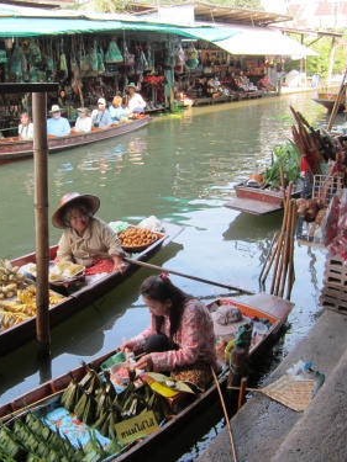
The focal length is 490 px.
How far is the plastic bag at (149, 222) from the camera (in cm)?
753.9
